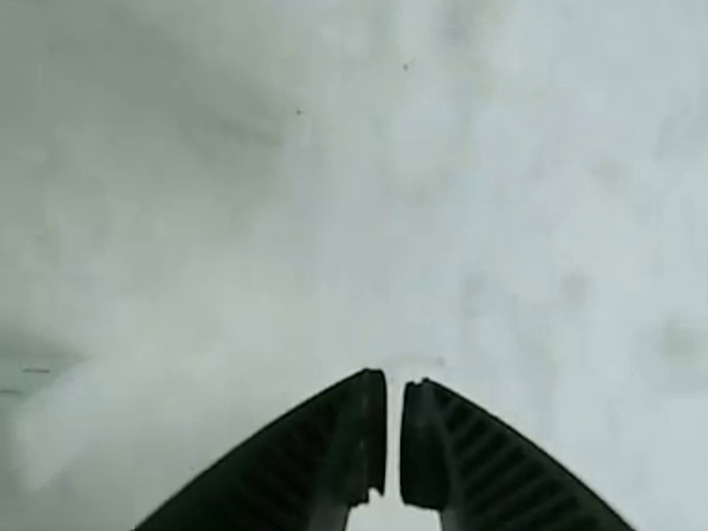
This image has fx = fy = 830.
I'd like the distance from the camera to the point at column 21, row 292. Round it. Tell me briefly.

About 20 cm from the camera.

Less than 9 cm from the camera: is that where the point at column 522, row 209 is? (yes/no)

no

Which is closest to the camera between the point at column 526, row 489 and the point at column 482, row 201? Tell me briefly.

Closer: the point at column 526, row 489

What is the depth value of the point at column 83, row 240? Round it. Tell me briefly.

I'd say 20 cm.

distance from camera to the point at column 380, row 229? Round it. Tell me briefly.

I'd estimate 19 cm.

